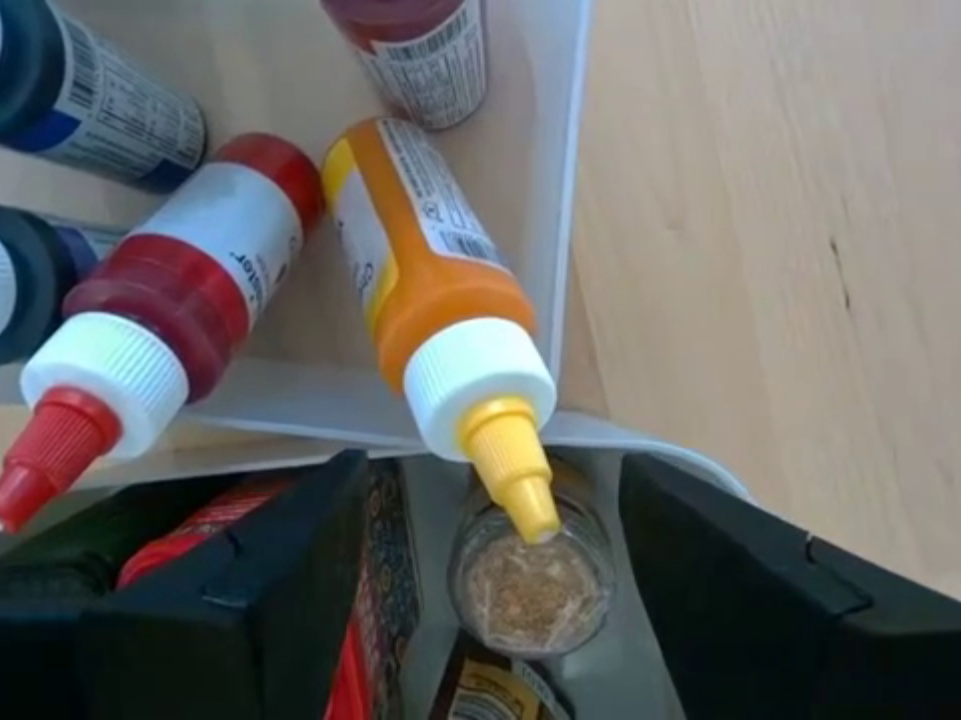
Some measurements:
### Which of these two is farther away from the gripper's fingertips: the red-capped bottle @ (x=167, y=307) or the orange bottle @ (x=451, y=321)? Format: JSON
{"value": "red-capped bottle"}

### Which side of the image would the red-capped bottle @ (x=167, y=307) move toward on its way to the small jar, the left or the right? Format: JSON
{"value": "right"}

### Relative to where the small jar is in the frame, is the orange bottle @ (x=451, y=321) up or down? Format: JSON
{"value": "up"}

